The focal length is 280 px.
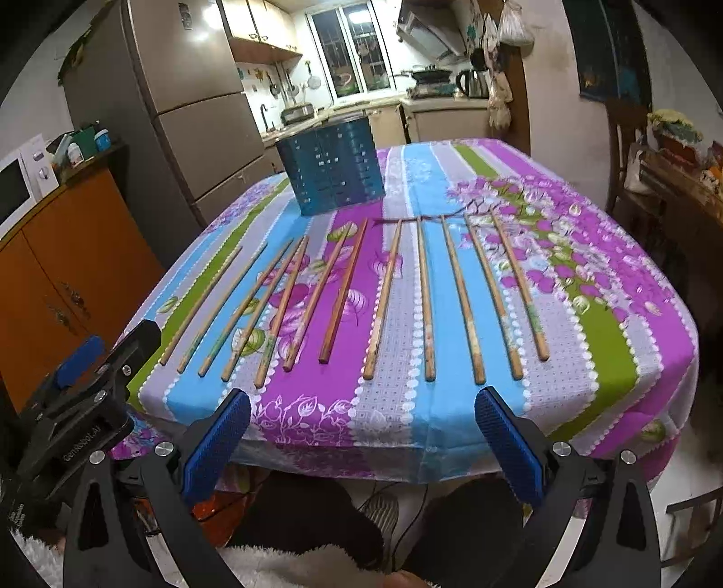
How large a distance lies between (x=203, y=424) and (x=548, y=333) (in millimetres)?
223

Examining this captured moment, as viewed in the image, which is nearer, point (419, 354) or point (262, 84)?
point (419, 354)

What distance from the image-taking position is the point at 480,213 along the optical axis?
323mm

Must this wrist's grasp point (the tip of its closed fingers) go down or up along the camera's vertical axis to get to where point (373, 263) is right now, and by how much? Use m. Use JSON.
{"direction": "up", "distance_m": 0.084}

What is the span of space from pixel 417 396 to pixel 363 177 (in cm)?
34.3

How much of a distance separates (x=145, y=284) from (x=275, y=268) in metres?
0.808

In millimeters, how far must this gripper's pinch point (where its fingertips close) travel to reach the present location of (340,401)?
65

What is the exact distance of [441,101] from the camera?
123.6 centimetres

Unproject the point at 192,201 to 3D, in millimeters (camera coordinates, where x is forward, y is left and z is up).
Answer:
(772, 569, 364)

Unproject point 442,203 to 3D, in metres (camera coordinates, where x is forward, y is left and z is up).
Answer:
(0.363, -0.117, 0.148)

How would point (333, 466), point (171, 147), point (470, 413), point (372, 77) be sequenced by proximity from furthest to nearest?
point (372, 77) → point (171, 147) → point (333, 466) → point (470, 413)

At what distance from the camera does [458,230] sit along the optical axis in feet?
1.003

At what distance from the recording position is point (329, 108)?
2.648 meters

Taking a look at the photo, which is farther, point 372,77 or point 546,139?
point 372,77

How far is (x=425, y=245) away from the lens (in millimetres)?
298

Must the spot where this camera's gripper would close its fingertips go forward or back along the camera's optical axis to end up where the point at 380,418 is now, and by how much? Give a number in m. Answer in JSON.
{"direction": "forward", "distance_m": 0.041}

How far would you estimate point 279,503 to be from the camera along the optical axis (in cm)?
33.0

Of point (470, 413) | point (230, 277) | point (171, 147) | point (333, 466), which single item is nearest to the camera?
point (470, 413)

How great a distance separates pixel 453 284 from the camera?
0.798ft

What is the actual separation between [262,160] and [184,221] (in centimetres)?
50.7

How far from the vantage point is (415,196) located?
1.318 feet

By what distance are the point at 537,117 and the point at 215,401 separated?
1611mm

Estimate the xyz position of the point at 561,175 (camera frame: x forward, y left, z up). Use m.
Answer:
(1.115, -1.123, 0.743)

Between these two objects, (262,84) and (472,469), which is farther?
(262,84)

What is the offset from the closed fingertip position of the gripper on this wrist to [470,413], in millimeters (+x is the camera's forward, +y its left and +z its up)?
(29, -69, -30)

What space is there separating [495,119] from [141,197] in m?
1.678

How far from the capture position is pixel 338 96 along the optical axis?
2716mm
